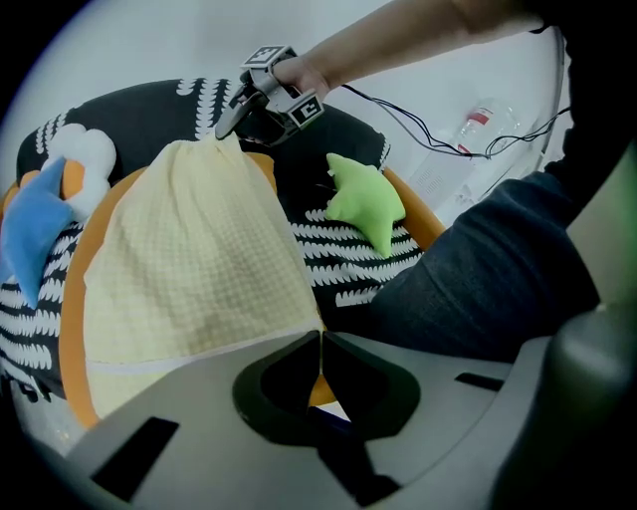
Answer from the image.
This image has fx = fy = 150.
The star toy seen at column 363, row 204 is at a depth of 38.6 centimetres.
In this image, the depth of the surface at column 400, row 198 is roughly 54.5 centimetres.
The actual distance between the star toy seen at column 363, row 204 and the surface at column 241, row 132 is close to 40.2 centimetres.
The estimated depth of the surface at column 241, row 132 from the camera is 32.5 centimetres.
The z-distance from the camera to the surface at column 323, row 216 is 44.0 centimetres.
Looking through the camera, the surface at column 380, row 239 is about 41.5 centimetres away.
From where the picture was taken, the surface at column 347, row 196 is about 38.0 centimetres away.
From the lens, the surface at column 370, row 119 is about 46.4 centimetres away.
